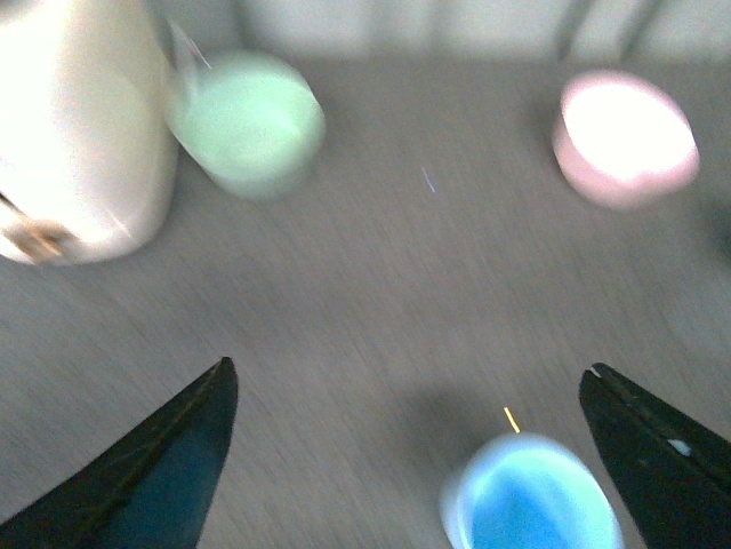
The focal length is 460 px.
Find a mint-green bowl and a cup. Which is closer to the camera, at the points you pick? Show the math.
Mint-green bowl: pixel (247, 117), depth ≈ 41.5 cm
Cup: pixel (523, 494), depth ≈ 27.8 cm
Comparison: 27.8 < 41.5
Answer: cup
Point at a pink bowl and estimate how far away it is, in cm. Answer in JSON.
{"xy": [625, 149], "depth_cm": 42.4}
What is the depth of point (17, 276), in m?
0.335
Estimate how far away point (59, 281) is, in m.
0.337
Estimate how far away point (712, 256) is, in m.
0.406
